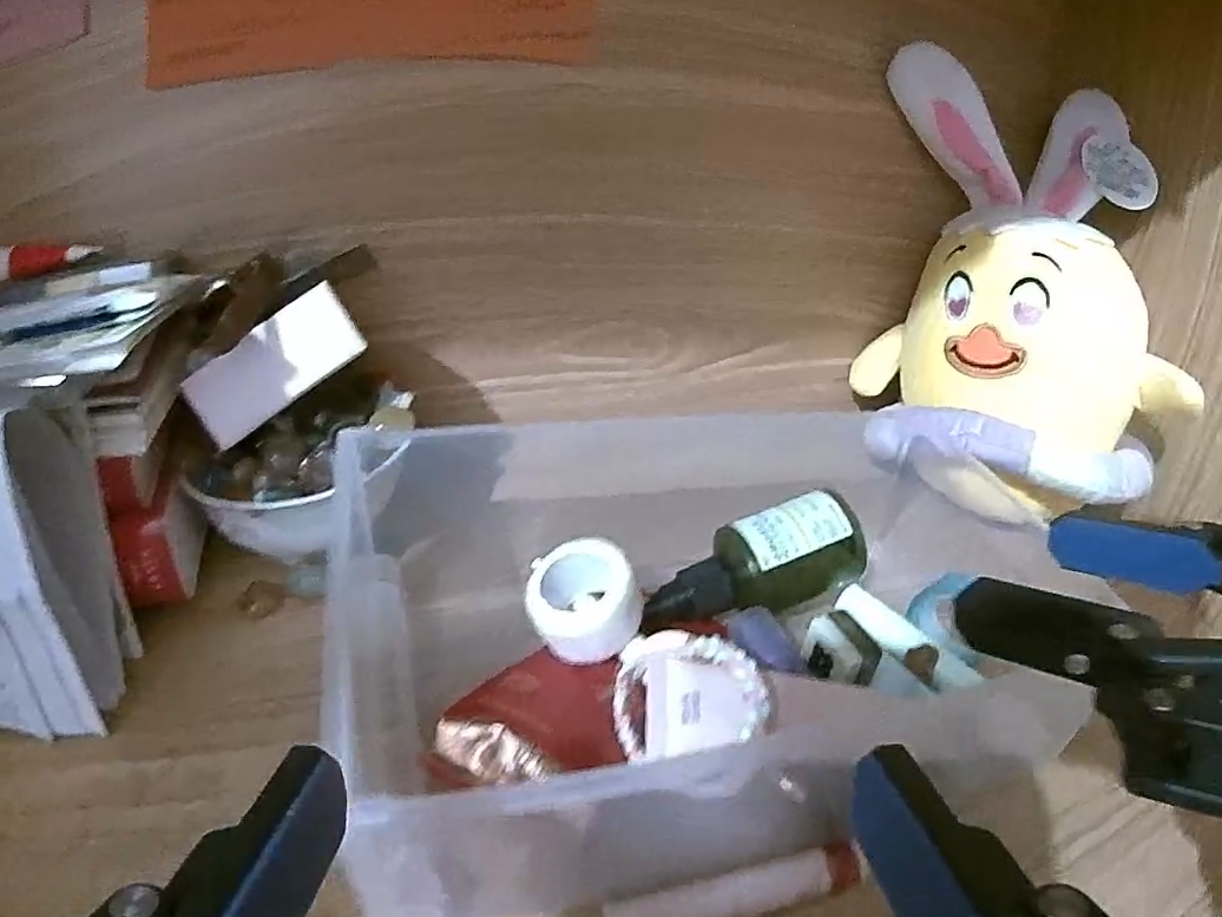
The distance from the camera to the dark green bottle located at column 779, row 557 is 27.0 cm.
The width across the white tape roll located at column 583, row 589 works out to 3.8 cm.
